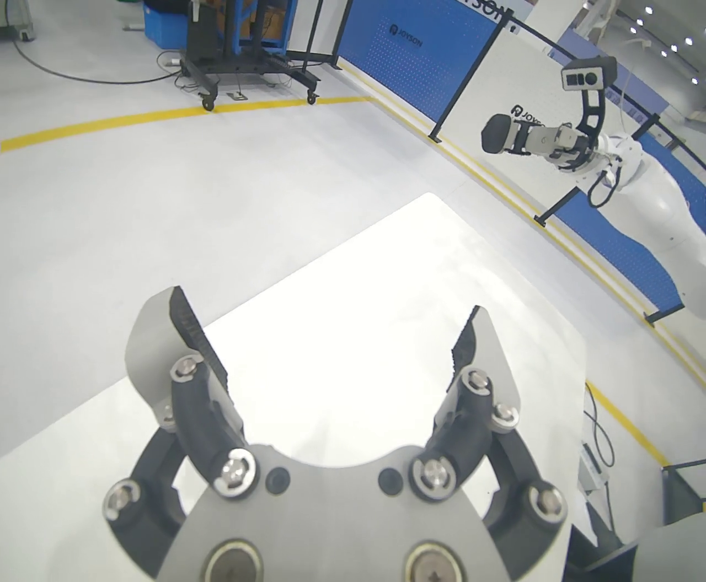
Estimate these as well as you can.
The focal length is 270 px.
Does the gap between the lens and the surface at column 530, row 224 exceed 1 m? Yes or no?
yes

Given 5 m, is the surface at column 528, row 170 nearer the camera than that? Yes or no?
yes

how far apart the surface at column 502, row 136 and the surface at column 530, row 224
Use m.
approximately 2.74 m

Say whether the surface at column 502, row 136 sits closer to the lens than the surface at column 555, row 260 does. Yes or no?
yes

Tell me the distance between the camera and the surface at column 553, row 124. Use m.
approximately 2.18 m

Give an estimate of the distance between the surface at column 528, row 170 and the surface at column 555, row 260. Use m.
approximately 0.94 m

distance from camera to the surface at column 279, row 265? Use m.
approximately 1.20 m

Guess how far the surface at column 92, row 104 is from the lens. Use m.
approximately 1.33 m

